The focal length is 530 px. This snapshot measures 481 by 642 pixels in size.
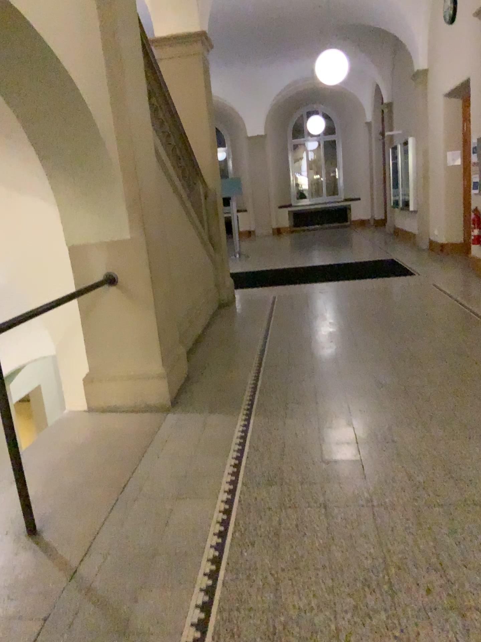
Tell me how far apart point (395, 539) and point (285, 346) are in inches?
107

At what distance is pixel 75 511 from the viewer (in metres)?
2.47

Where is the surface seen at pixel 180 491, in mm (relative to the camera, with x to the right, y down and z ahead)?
(-286, 858, 2578)

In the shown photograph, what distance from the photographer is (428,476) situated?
251cm

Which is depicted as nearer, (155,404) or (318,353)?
(155,404)

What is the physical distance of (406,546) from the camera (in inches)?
80.7

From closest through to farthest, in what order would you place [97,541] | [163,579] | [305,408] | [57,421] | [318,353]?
[163,579], [97,541], [305,408], [57,421], [318,353]

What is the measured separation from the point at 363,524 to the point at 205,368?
234 centimetres

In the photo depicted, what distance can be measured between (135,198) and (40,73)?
3.03ft

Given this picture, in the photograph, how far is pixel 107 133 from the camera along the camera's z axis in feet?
10.5

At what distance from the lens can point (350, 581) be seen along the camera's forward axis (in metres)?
1.89

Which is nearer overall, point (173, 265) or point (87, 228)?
point (87, 228)

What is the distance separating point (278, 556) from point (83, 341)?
2.23 meters

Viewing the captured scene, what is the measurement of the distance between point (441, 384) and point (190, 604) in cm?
242

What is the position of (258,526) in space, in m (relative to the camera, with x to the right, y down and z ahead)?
(0.08, 0.90, 2.26)

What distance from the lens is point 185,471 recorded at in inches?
109

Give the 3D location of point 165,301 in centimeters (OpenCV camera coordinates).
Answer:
(-55, -10, 395)

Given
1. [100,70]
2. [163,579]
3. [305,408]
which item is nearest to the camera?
[163,579]

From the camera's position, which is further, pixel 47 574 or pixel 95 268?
pixel 95 268

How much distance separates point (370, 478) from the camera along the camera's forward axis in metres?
2.53

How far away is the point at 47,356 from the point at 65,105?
1.64 metres

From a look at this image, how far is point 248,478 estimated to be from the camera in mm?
2650

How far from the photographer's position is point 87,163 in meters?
3.28
